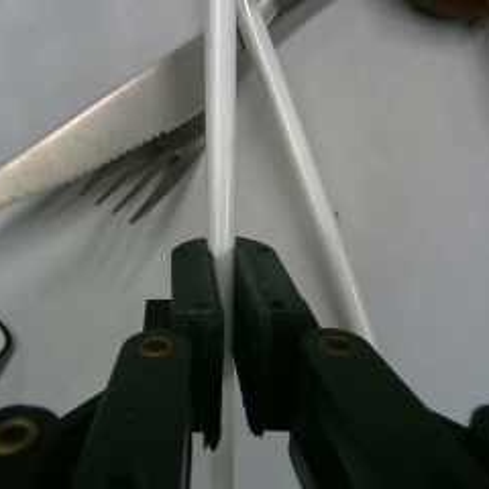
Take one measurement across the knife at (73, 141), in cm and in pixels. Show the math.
Real size ≈ 1.6 cm
Edges: (63, 125), (91, 170)
Size in the image = sqrt((91 - 63)^2 + (170 - 125)^2) = 53 px
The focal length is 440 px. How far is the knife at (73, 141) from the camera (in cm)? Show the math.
Depth = focal length * real size / size in the image = 440 * 1.6 / 53 = 13.3 cm
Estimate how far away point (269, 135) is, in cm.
15.6
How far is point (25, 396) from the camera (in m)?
0.134
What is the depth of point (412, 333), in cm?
14.8
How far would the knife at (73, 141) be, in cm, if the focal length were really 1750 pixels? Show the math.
Depth = focal length * real size / size in the image = 1750 * 1.6 / 53 = 52.8 cm
